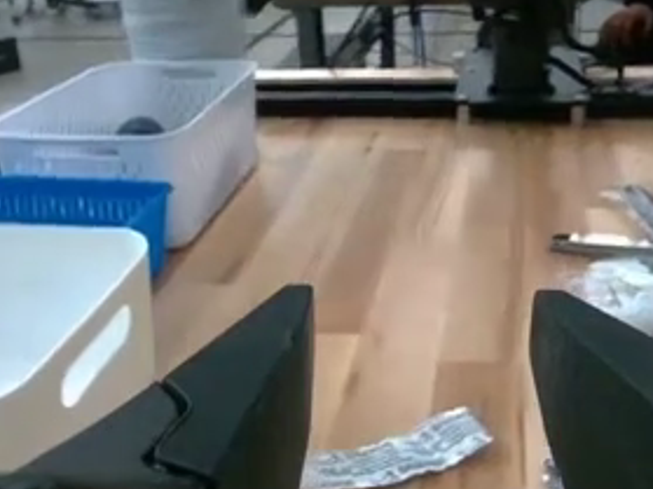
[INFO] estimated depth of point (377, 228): 50.0 cm
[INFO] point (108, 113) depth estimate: 67.2 cm
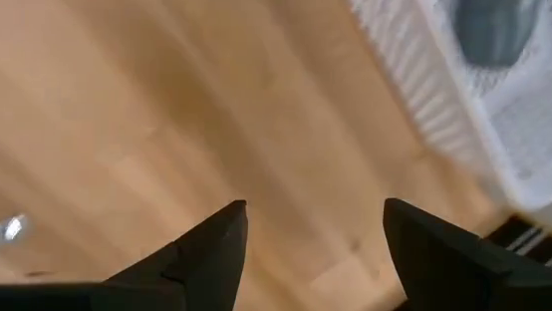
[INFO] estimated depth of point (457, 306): 6.6 cm
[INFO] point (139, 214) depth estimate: 21.7 cm
